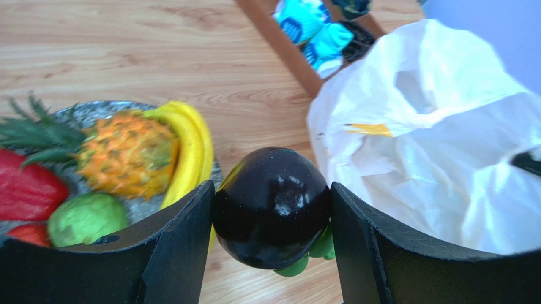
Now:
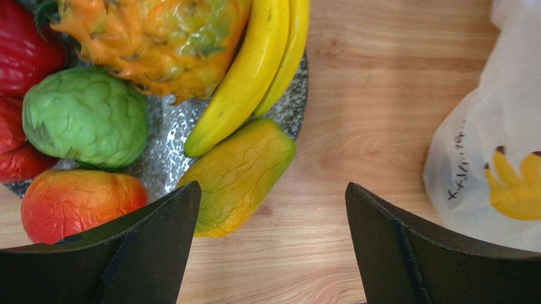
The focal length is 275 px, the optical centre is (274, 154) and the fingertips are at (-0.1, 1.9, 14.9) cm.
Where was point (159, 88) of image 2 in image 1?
[137, 190]
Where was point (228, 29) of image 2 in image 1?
[171, 153]
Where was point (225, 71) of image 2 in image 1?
[171, 175]
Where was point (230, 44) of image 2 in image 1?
[172, 160]
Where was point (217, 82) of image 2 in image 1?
[169, 181]
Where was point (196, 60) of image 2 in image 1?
[157, 170]
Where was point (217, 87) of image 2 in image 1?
[169, 184]
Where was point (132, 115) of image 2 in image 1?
[119, 213]
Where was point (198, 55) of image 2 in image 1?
[158, 168]
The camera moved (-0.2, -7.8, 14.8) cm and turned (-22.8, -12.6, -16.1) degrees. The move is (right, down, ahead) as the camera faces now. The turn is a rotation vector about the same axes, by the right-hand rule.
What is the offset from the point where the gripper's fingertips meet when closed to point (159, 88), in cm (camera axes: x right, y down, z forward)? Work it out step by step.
Same point in image 1: (137, 190)
Lens distortion: small
Corrected for the turn = (137, 190) rotated by (22.8, 12.6, 16.1) degrees = (212, 50)
Parallax in x = 212 - 159 = 53 px
Pixels from centre = 212 - 274 = -62 px
Depth = (focal length * move right - pixels from centre * move ahead) / parallax = (275 * (-0.2) - (-62) * 14.8) / 53 = (-55 - (-917.6)) / 53 = 862.6 / 53 = 16.3 cm
Right of the camera = (x - centre x) * depth / focal length = (159 - 274) * 16.3 / 275 = -6.8 cm
Down from the camera = (y - centre y) * depth / focal length = (88 - 154) * 16.3 / 275 = -3.9 cm
From the fingertips = (right, down, depth) - fingertips = (-6.8, -3.9, 16.3) - (-0.1, 1.9, 14.9) = (-6.7, -5.8, 1.4) cm
If I closed now, would that point be between the fingertips? no
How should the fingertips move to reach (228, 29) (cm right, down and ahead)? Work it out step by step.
Same point in image 1: (171, 153)
Lens distortion: small
Corrected for the turn = (171, 153) rotated by (22.8, 12.6, 16.1) degrees = (249, 19)
Parallax in x = 249 - 228 = 21 px
Pixels from centre = 249 - 274 = -25 px
Depth = (focal length * move right - pixels from centre * move ahead) / parallax = (275 * (-0.2) - (-25) * 14.8) / 21 = (-55 - (-370)) / 21 = 315 / 21 = 15.0 cm
Right of the camera = (x - centre x) * depth / focal length = (228 - 274) * 15.0 / 275 = -2.5 cm
Down from the camera = (y - centre y) * depth / focal length = (29 - 154) * 15.0 / 275 = -6.8 cm
From the fingertips = (right, down, depth) - fingertips = (-2.5, -6.8, 15.0) - (-0.1, 1.9, 14.9) = (-2.4, -8.7, 0.1) cm
If I closed now, would that point be between the fingertips? no
